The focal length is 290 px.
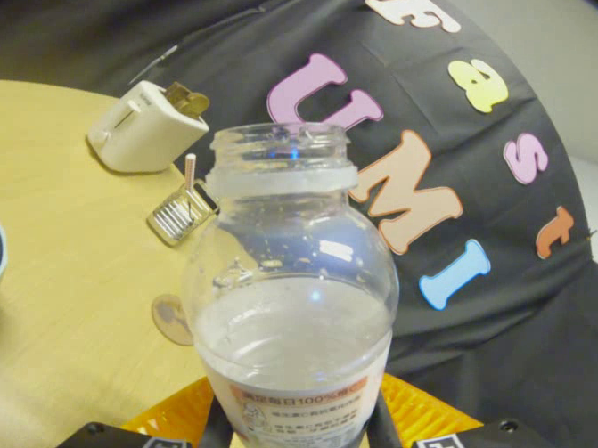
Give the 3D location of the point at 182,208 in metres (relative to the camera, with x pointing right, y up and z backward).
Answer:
(-0.204, 0.035, -0.484)

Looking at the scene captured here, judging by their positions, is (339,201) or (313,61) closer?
(339,201)

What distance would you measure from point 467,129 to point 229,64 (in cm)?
81.2

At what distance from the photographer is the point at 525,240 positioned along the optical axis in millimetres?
892

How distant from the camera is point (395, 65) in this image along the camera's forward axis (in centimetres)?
79.1

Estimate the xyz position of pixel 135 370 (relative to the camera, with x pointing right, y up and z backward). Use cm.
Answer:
(-18.3, -17.8, -24.6)

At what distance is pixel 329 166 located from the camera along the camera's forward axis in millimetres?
78

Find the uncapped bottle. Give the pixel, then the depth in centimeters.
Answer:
[291,301], 7.3 centimeters

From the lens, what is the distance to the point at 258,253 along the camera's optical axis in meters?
0.076

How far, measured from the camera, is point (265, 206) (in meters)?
0.076

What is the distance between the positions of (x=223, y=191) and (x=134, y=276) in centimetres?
37.3

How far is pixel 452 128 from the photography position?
82.3 cm

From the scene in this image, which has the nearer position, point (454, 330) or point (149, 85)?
point (149, 85)

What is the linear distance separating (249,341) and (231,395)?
0.027 metres

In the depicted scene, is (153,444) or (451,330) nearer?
(153,444)

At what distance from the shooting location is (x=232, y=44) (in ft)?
2.576

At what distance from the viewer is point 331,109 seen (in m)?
0.828
